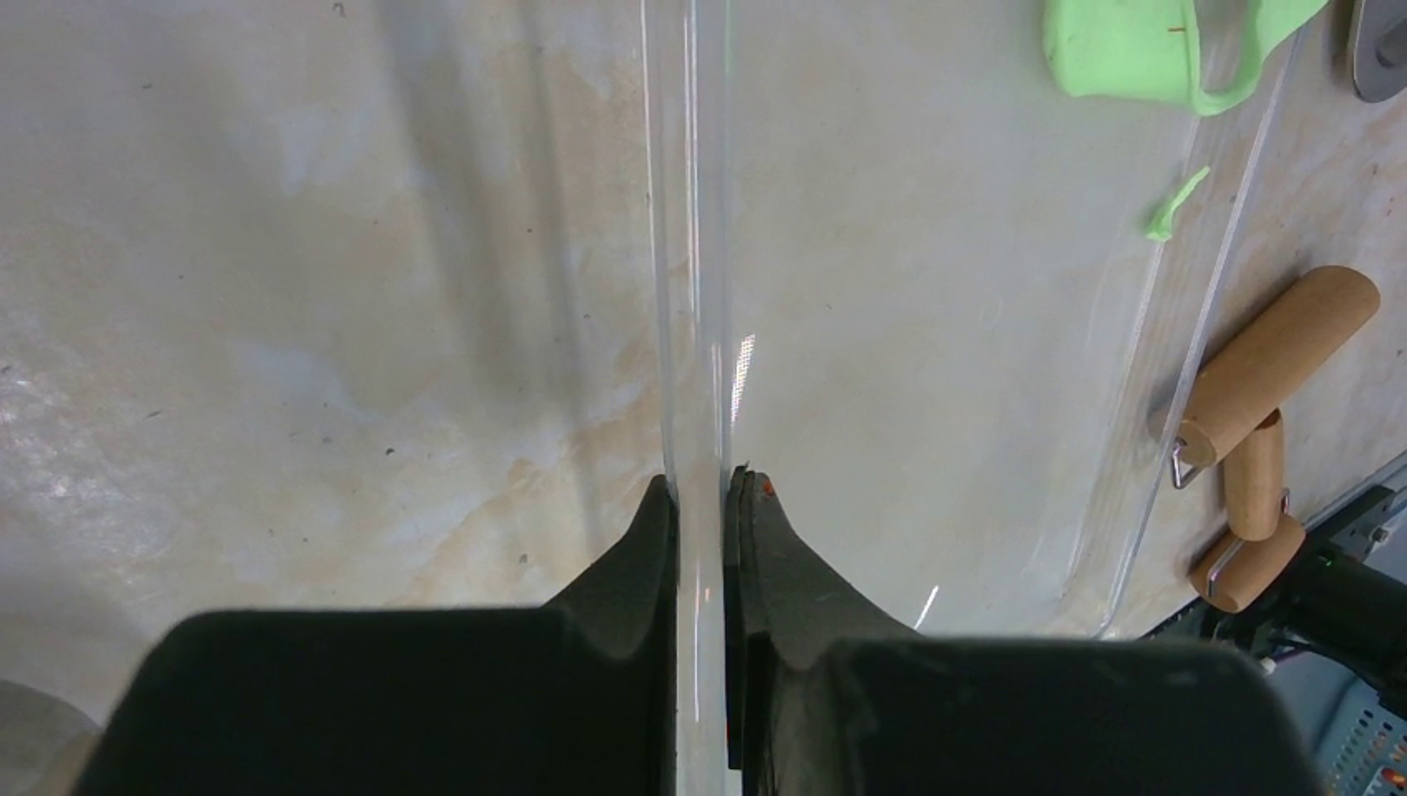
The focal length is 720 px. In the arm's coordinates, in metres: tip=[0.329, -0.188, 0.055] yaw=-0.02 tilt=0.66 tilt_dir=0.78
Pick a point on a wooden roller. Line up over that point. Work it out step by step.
Wooden roller: pixel (1321, 310)
Where the gripper would land: (640, 419)
Gap right in the image ≈ 0.300 m
Gap up in the image ≈ -0.007 m (measured parallel to the ground, though from here the point appears above the landing spot)
Image right, in the arm's axes = (cos(yaw), sin(yaw)) = (cos(-0.02), sin(-0.02)) = (1.000, -0.020)
Image up, in the arm's axes = (-sin(yaw), cos(yaw)) = (0.020, 1.000)
Move = gap right · image right + gap up · image up = 0.300 · (1.000, -0.020) + (-0.007) · (0.020, 1.000) = (0.300, -0.013) m
Goal = tip + move = (0.329, -0.188) + (0.300, -0.013) = (0.629, -0.201) m
Length of the move = √(0.300² + (-0.013)²) = 0.300 m
Lined up to begin with (within 0.02 m)? 0.300 ≥ 0.02, so no
